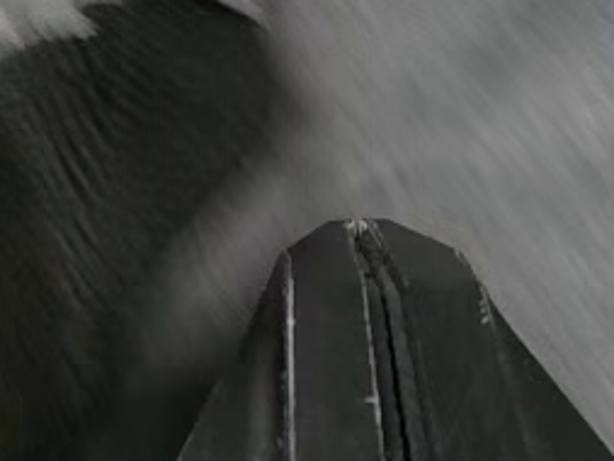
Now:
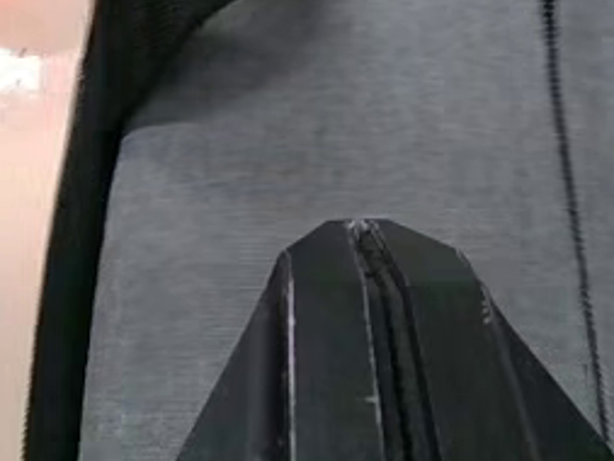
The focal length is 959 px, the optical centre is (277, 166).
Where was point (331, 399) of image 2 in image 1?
on the gripper
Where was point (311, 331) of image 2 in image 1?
on the gripper
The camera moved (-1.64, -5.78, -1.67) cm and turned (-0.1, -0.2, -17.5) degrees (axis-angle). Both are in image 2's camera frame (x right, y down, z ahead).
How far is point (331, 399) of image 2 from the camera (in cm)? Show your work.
In image 1: it moves with the camera, so can't triangulate
Depth ~ 6.7 cm
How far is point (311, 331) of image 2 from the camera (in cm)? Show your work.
In image 1: it moves with the camera, so can't triangulate
Depth ~ 7.2 cm
